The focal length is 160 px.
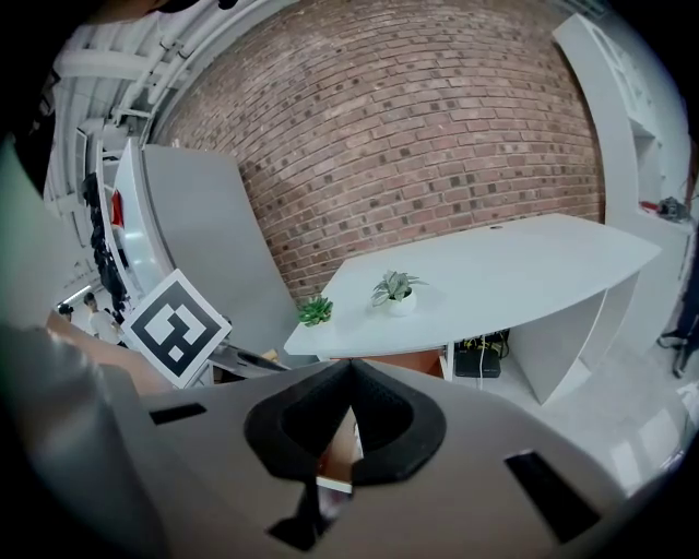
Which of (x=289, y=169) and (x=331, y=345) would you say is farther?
(x=289, y=169)

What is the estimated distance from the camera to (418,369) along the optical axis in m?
0.390

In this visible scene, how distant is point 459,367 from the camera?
792mm

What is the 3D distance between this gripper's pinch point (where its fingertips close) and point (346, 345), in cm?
19.6

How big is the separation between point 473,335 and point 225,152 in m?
1.408

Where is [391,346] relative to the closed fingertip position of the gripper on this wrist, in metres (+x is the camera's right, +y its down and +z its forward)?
(0.076, 0.060, 0.154)

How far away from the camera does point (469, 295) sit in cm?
29.4

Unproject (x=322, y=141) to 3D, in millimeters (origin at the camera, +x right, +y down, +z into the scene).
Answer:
(-130, -651, 644)

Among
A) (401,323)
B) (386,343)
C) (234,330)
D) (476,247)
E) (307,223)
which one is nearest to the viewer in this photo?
(386,343)

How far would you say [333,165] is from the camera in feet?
2.250

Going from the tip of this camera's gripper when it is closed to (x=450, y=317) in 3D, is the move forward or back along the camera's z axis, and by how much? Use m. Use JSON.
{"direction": "forward", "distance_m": 0.157}

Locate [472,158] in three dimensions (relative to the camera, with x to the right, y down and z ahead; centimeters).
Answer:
(54.7, -54.0, 54.3)

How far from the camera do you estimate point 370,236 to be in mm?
798

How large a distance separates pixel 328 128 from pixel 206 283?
84.9cm

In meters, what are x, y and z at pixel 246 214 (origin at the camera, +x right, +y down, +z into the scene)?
(-0.540, -0.336, 0.746)

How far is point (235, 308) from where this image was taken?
0.613 meters

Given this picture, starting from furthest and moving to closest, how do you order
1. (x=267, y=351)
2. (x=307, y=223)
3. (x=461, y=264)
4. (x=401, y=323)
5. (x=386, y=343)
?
(x=307, y=223) > (x=267, y=351) > (x=461, y=264) > (x=401, y=323) > (x=386, y=343)

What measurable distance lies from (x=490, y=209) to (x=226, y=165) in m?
1.322

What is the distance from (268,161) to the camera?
724 millimetres

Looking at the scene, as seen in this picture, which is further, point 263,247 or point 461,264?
point 263,247

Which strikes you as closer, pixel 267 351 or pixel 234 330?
pixel 234 330

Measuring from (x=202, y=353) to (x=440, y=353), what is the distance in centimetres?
43.3

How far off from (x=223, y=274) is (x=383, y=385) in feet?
2.454

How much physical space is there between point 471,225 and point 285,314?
42.67 inches

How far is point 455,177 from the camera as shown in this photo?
1.962ft

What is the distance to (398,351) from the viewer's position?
0.262 meters

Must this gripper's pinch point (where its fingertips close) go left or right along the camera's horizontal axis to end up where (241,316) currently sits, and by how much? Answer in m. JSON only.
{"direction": "left", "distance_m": 0.465}
